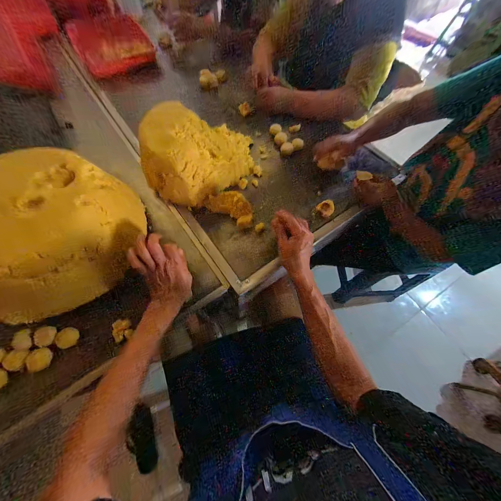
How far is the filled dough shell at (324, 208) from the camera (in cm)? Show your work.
Edge pixels: (319, 214), (333, 201)
Real size: about 4.8 cm
Size in pixels = sqrt((333 - 319)^2 + (214 - 201)^2) = 19 px
Focal length: about 210 px
Depth = focal length * real size / size in pixels = 210 * 4.8 / 19 = 53.1 cm
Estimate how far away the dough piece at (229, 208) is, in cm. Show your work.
Edge pixels: (206, 198), (252, 221)
Real size: about 13.0 cm
Size in pixels = sqrt((252 - 206)^2 + (221 - 198)^2) = 51 px
Depth = focal length * real size / size in pixels = 210 * 13.0 / 51 = 53.5 cm
